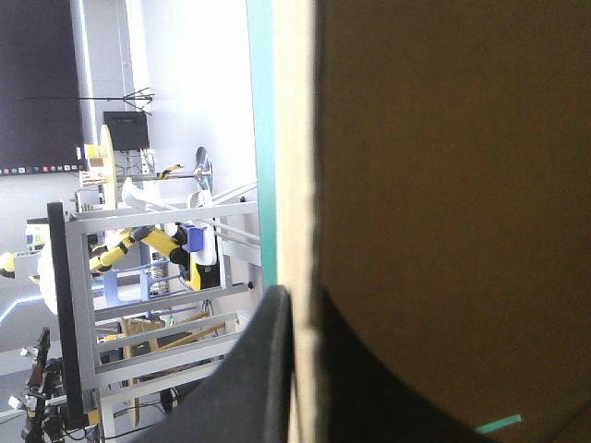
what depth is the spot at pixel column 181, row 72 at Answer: 436.7 cm.
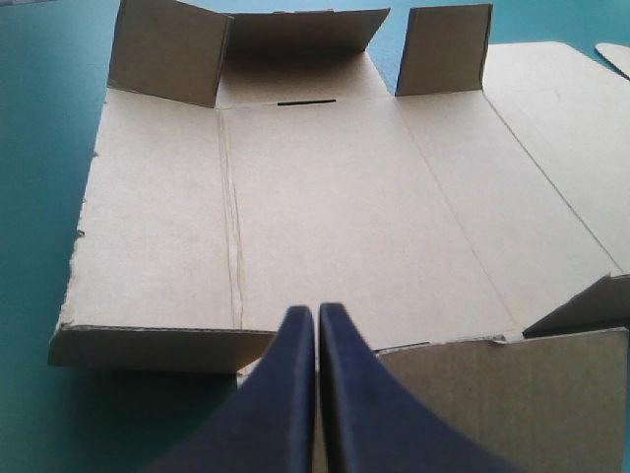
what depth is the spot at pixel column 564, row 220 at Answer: 39.0 cm.
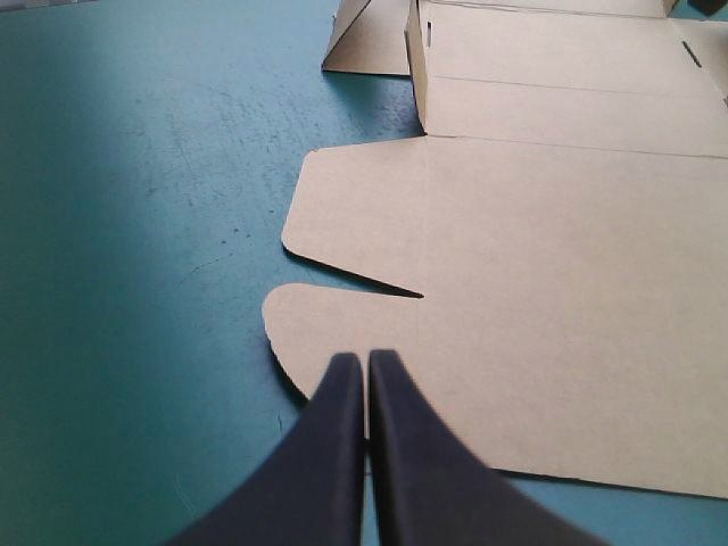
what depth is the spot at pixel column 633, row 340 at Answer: 33.4 cm.
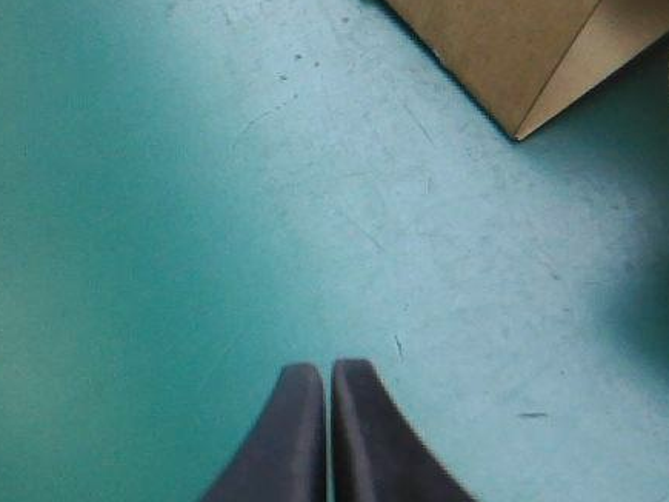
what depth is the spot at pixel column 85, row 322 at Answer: 30.8 cm.
